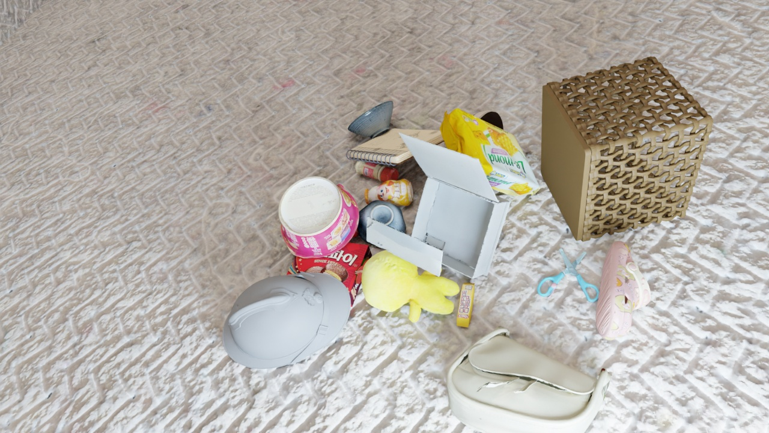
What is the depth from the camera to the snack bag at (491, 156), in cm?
116.9
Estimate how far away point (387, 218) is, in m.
1.161
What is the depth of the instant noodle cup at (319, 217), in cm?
117.2
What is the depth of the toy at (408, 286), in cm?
107.3
